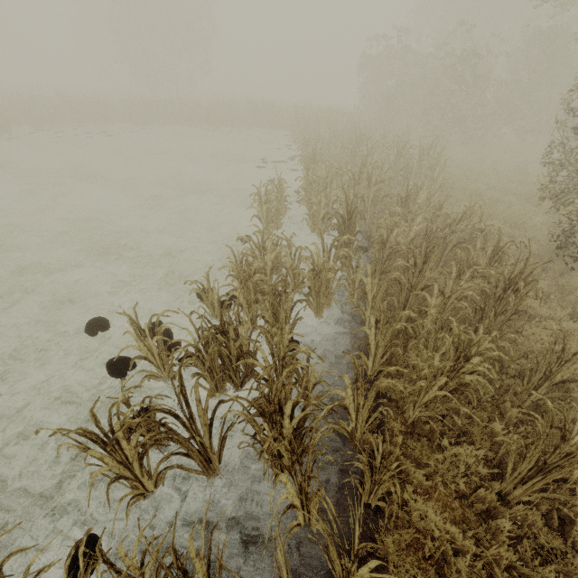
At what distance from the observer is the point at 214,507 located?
3426mm

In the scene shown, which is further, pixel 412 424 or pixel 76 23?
pixel 76 23

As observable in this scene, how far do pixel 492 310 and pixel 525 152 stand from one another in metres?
18.6

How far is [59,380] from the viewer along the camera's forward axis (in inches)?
199

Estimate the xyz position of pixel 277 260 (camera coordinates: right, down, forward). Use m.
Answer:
(-0.27, -0.68, 6.93)

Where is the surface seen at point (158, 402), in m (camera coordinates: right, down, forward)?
(-2.10, 1.83, 4.66)

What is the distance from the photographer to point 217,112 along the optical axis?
2159 cm

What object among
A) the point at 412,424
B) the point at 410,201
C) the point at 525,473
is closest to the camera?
the point at 525,473

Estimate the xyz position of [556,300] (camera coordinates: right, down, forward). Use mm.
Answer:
(5541, 234, 5980)

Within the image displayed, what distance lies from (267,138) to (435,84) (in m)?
10.9

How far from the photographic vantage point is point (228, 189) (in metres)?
13.0

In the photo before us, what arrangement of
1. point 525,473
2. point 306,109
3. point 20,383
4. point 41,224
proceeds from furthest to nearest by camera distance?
1. point 306,109
2. point 41,224
3. point 20,383
4. point 525,473

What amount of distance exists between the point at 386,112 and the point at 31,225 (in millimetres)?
21091

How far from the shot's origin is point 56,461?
4.00m

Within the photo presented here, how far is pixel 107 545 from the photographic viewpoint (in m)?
3.21

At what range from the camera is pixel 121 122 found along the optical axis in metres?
24.2

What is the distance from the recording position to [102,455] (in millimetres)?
2736

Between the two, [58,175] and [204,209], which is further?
[58,175]

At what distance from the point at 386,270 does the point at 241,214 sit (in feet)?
21.0

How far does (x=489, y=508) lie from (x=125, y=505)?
4296mm

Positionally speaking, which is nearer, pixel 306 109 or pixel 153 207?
pixel 153 207

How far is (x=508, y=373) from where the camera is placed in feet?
14.3

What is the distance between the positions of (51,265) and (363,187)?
903 centimetres
